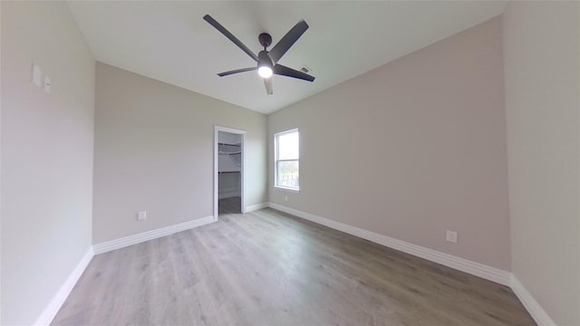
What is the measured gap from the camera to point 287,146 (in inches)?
171

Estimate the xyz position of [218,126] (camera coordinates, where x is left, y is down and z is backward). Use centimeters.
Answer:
(151, -78, -371)

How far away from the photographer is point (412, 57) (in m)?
2.25

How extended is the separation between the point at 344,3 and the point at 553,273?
101 inches

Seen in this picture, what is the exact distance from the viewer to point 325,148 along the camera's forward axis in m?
3.33

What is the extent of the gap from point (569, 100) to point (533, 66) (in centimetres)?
50

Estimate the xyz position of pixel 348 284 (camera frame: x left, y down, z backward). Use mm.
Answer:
(-572, 1193, -1713)

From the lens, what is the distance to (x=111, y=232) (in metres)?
2.46

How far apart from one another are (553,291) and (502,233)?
2.06 feet

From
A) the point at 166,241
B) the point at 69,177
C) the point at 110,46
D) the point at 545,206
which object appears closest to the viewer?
the point at 545,206

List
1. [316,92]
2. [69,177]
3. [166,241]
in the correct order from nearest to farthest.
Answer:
1. [69,177]
2. [166,241]
3. [316,92]

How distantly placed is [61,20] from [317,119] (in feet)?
10.6

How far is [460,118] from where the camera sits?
1.92m

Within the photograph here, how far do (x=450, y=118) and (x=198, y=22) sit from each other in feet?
9.52

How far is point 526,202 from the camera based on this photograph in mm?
1442

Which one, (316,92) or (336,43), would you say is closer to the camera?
(336,43)

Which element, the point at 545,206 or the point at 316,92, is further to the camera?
the point at 316,92

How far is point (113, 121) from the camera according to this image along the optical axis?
8.23 ft

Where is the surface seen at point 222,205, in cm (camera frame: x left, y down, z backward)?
(192, 120, -499)

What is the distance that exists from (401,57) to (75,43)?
12.3 feet

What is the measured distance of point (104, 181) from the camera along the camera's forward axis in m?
2.44

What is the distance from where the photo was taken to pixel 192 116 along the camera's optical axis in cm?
332

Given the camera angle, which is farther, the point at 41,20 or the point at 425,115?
the point at 425,115
